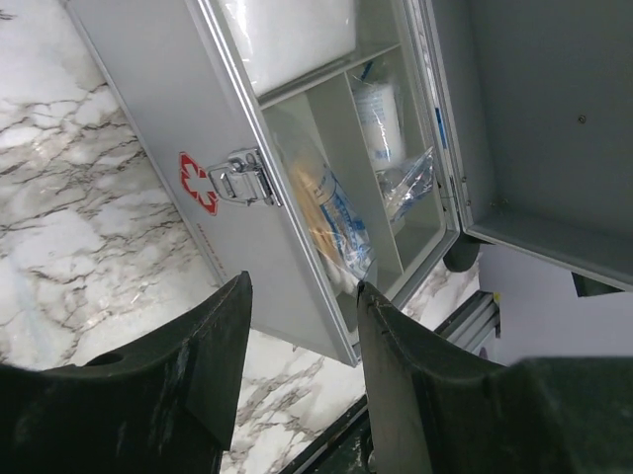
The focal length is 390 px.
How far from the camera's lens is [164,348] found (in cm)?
8.4

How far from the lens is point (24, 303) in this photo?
0.209m

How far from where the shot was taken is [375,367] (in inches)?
4.08

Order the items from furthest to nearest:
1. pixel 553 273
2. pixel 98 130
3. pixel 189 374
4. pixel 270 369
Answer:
pixel 553 273 → pixel 270 369 → pixel 98 130 → pixel 189 374

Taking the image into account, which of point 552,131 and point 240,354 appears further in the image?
point 552,131

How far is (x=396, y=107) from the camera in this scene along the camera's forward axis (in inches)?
10.10

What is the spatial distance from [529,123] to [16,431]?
12.99 inches

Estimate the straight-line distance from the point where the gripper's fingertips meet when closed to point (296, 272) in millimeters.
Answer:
63

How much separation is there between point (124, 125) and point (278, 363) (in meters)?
0.228

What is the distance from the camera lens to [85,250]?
0.752ft

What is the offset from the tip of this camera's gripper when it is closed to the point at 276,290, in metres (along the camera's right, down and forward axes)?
(-0.020, 0.012, 0.091)

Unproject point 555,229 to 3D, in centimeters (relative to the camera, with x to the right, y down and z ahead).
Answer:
(18.3, -0.9, 29.8)

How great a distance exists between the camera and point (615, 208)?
26.7 cm

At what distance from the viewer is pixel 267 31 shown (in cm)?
18.1

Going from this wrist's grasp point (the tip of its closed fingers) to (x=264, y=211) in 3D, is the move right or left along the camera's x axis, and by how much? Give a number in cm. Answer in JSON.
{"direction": "left", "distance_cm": 2.1}

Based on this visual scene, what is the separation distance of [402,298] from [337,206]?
0.083 metres

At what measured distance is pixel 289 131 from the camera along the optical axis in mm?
219

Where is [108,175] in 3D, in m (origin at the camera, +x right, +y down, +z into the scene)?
(-0.129, -0.041, 0.235)

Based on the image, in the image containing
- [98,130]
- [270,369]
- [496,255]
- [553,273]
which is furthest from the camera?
[496,255]

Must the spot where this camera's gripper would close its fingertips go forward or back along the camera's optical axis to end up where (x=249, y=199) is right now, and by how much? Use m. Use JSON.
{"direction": "forward", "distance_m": 0.040}

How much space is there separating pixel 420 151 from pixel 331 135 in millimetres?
72

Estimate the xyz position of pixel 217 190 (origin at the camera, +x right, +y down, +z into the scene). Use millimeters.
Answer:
(-54, -27, 205)

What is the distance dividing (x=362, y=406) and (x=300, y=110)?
0.346 m

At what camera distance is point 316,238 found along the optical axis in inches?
9.11

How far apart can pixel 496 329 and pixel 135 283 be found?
66.8 centimetres

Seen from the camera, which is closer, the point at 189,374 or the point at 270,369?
the point at 189,374

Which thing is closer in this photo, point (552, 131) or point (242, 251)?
point (242, 251)
